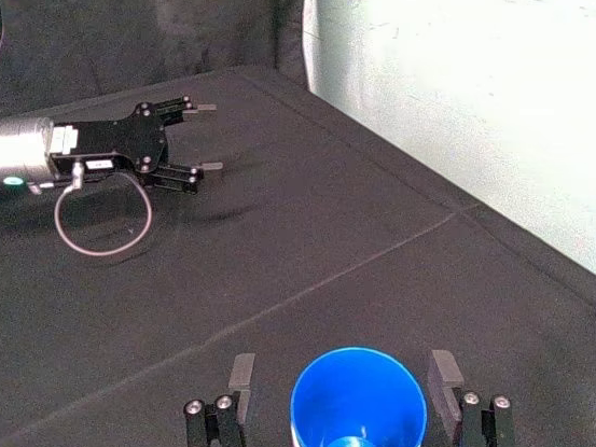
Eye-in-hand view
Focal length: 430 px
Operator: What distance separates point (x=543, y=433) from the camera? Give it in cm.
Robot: Approx. 27.7 centimetres.
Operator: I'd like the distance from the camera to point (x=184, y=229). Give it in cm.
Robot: Approx. 47.0 centimetres.
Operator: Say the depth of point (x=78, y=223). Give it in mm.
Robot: Approx. 488 millimetres.
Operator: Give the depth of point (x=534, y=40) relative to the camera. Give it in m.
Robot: Approx. 0.631 metres.
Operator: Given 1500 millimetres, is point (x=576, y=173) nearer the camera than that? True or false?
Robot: True.
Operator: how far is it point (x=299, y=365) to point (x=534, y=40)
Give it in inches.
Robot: Approx. 23.9 inches.
